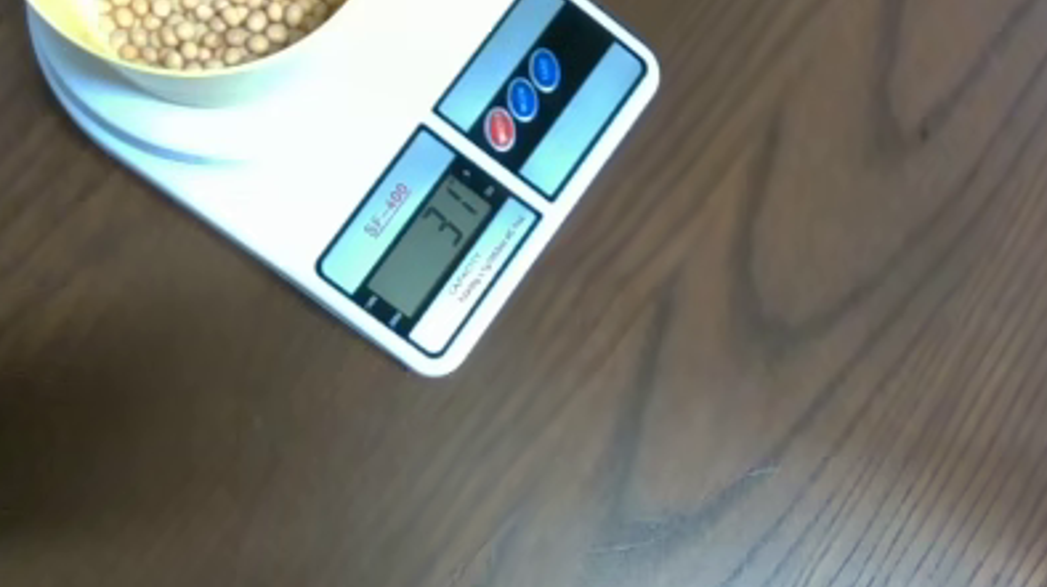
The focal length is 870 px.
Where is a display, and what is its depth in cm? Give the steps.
Position in the image: (434, 243)
Edges: (389, 301), (472, 190)
Apparent span = sqrt((472 - 389)^2 + (301 - 190)^2) = 139 px
Physical span ≈ 5.1 cm
Depth = focal length * physical span / apparent span = 870 * 5.1 / 139 = 31.9 cm
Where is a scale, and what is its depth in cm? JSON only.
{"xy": [391, 176], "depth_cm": 31.0}
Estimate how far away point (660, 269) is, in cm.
33.2
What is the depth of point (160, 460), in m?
0.316
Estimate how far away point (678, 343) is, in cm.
32.8
